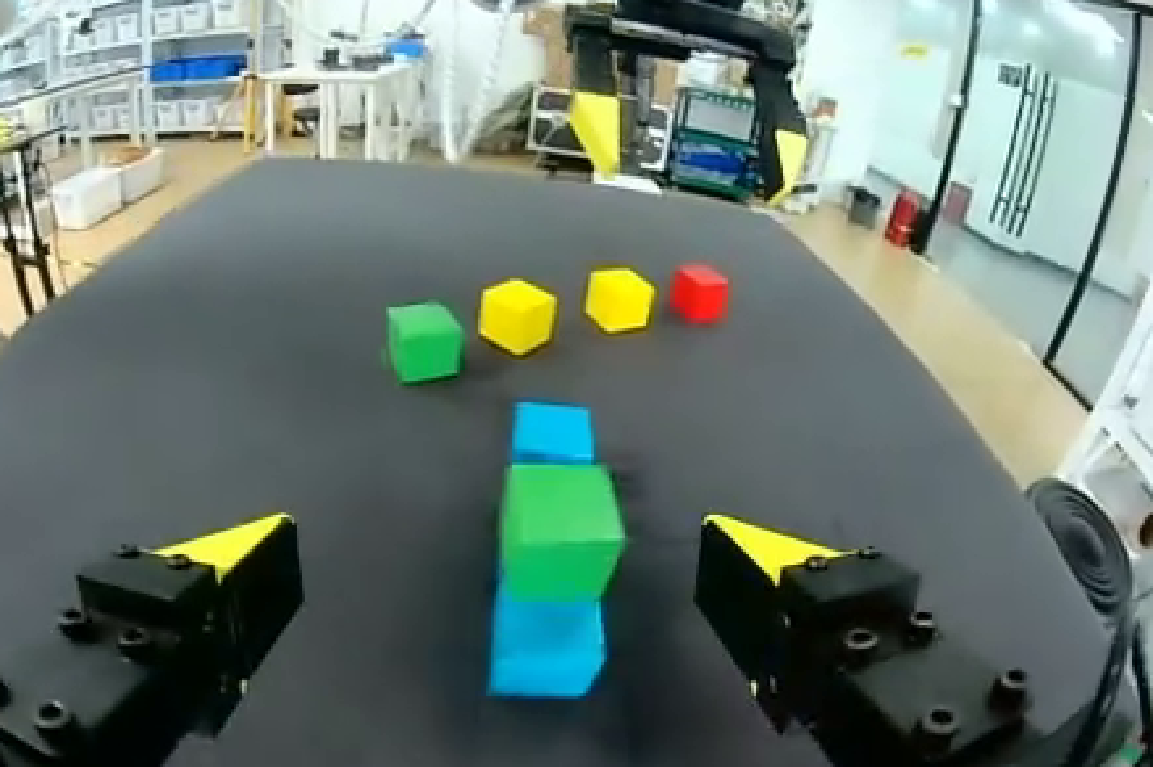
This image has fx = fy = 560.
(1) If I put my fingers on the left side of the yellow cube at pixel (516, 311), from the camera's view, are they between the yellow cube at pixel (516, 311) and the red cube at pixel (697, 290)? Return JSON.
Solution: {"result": "no"}
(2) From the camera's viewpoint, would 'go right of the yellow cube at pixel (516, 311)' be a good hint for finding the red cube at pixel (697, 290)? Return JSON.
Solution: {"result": "yes"}
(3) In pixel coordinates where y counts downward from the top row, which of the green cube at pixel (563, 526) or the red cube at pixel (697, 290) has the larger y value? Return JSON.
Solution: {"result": "the green cube"}
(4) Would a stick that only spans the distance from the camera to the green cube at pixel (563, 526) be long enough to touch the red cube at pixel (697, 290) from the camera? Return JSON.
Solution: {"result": "no"}
